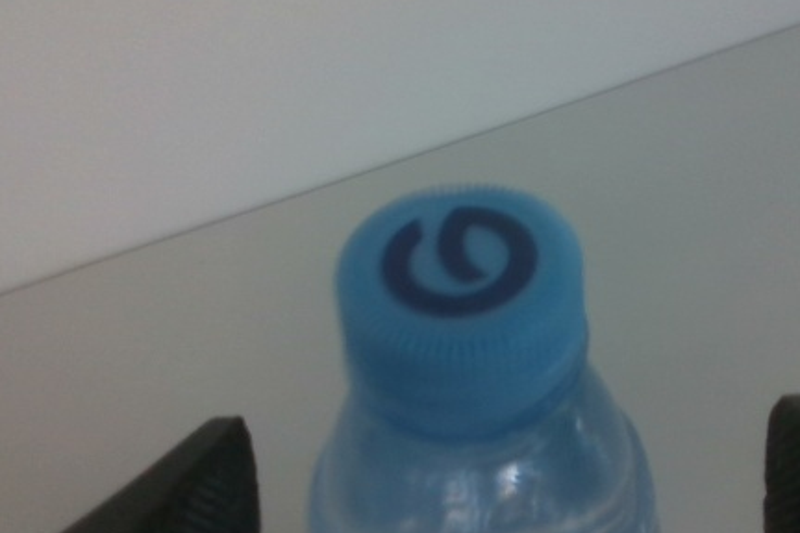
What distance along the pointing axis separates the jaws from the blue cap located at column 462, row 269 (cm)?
21.6
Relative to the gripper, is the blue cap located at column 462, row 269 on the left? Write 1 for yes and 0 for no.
1
